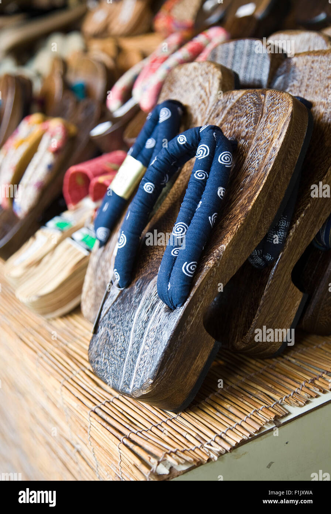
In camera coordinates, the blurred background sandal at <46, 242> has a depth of 62.3 cm.
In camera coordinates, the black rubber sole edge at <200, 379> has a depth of 40.3 cm.
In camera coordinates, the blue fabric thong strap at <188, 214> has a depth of 40.0 cm.
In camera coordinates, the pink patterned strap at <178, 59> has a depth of 65.5 cm.
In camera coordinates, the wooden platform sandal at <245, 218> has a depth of 38.1 cm.
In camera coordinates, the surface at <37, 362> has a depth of 50.6 cm.
